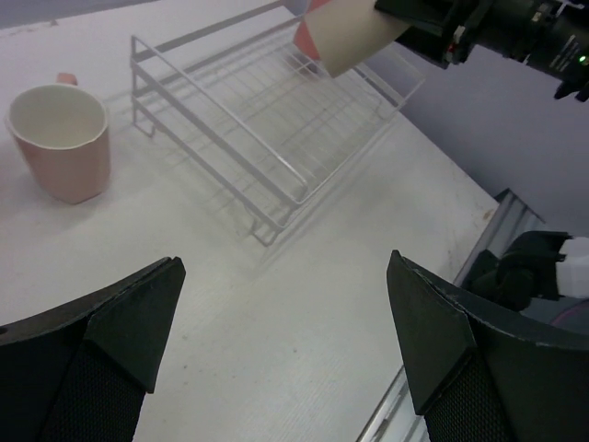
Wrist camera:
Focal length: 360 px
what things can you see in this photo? a white wire rack, a few pinkish and cream cups, a pale table, black gripper fingers and another dark robotic arm.
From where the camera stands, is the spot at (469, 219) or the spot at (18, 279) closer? spot at (18, 279)
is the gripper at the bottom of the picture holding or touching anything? no, its two black fingers are open with nothing between them.
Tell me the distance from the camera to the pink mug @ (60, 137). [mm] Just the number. 373
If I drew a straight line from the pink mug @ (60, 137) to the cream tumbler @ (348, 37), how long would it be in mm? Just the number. 323
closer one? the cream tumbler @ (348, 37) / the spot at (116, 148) cream tumbler @ (348, 37)
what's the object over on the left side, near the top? a pale pink cup
